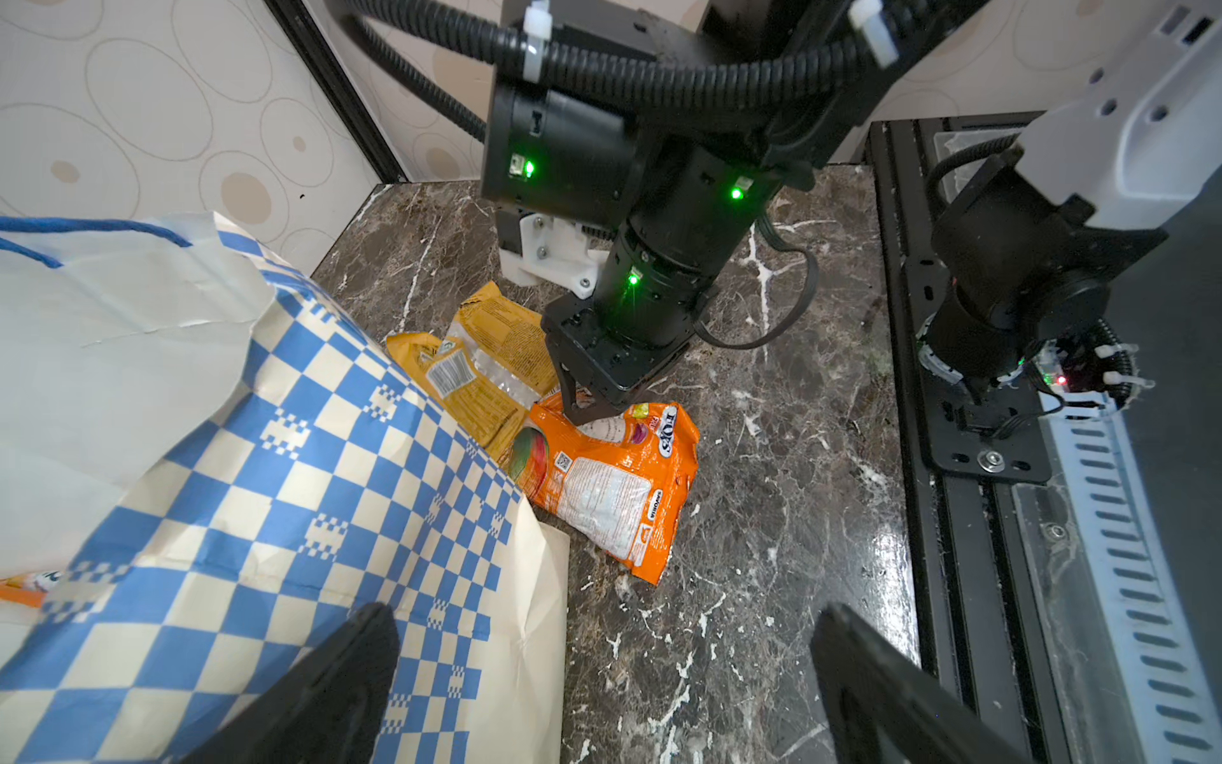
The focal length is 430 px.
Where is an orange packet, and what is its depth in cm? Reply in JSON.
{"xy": [608, 473], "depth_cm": 31.5}
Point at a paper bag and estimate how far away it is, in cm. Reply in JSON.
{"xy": [328, 500], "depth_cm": 14.0}
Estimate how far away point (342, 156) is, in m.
0.668
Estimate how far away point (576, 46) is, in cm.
13.4
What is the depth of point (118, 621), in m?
0.096
